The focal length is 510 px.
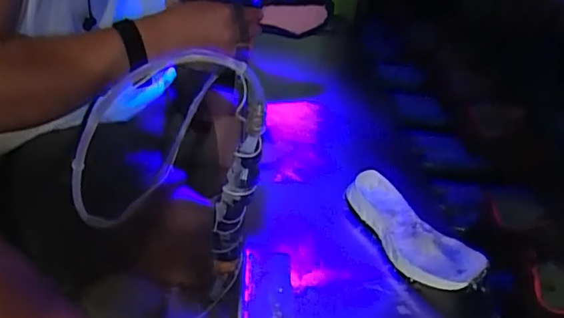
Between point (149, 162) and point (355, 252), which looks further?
point (149, 162)

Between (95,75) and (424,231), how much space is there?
1.211 feet

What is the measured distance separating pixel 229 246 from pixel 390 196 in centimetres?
21.6

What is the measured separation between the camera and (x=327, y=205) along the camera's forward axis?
0.59 m

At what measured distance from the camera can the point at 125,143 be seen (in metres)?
0.71

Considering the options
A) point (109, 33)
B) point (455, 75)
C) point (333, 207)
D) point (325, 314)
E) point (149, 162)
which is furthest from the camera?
point (455, 75)

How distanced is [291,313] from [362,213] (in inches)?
6.00

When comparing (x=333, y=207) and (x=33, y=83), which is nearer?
(x=33, y=83)

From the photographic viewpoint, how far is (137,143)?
2.347 feet

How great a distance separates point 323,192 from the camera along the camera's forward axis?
0.59 metres

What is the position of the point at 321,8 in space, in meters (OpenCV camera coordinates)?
(0.055, -0.210, 0.714)

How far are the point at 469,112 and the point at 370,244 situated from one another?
0.38 metres

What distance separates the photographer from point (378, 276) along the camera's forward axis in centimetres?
50.6

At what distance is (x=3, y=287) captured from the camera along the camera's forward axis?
0.924 feet

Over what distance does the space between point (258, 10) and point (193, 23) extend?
0.09m

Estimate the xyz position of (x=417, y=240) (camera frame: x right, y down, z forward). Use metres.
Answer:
(0.140, 0.084, 0.528)

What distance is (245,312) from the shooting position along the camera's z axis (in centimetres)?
43.9

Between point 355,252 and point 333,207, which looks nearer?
point 355,252

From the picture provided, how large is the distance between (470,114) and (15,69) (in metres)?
0.65

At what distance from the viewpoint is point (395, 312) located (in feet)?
1.54

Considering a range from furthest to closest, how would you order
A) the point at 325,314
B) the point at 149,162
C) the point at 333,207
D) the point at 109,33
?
the point at 149,162 → the point at 333,207 → the point at 109,33 → the point at 325,314

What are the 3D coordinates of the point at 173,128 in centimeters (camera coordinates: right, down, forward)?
(-18.2, -5.1, 85.2)

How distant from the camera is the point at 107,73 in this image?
0.50 meters
